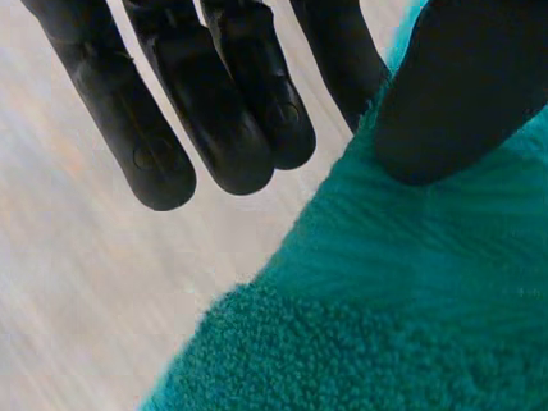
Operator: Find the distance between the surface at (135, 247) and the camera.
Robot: 0.600 metres.
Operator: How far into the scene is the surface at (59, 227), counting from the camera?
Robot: 0.589 metres.
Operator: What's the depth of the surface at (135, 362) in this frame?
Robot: 0.598 metres.
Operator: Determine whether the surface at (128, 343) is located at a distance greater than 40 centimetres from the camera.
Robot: Yes.
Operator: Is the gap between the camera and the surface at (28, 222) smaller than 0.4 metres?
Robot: No.
